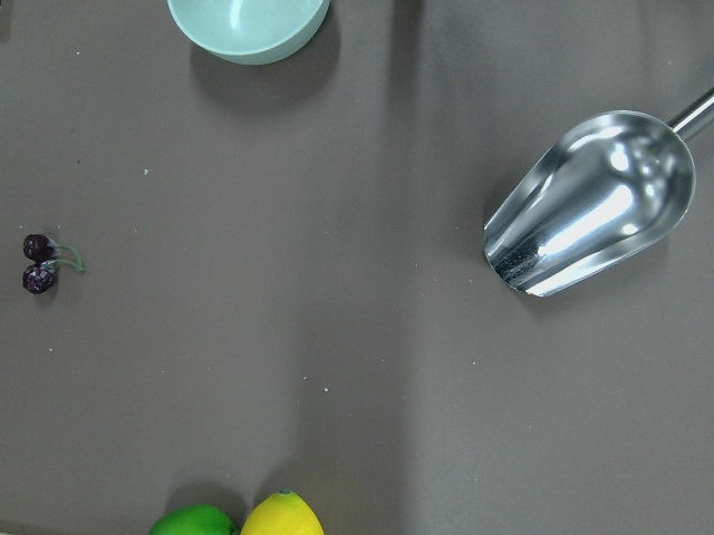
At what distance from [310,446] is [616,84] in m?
0.369

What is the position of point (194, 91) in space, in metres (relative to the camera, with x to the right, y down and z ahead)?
(-0.144, -0.153, 0.454)

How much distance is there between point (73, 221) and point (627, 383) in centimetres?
47.7

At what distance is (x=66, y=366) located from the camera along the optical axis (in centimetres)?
44.9

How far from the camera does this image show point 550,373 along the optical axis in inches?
15.17

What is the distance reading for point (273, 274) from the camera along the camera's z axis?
0.427 meters

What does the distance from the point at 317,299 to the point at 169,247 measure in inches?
5.46

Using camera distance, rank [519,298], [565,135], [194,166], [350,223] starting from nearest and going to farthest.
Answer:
[565,135], [519,298], [350,223], [194,166]

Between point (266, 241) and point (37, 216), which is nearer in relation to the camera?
point (266, 241)

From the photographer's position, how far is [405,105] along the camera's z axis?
1.385ft

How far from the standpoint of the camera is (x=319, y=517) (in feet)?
1.321

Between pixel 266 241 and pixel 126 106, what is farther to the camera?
pixel 126 106

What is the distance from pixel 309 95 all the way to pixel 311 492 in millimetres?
324

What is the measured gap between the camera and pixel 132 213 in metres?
0.453

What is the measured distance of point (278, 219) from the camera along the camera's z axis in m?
0.431

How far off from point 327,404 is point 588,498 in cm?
20.4

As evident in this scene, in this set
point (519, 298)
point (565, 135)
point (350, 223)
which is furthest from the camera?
point (350, 223)

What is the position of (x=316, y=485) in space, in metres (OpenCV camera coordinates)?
(-0.033, 0.173, 0.405)

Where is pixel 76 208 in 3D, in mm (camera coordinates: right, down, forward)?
(-253, -51, 462)

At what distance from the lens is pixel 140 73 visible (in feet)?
1.524

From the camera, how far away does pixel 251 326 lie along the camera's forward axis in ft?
1.397

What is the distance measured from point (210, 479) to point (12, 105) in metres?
0.390
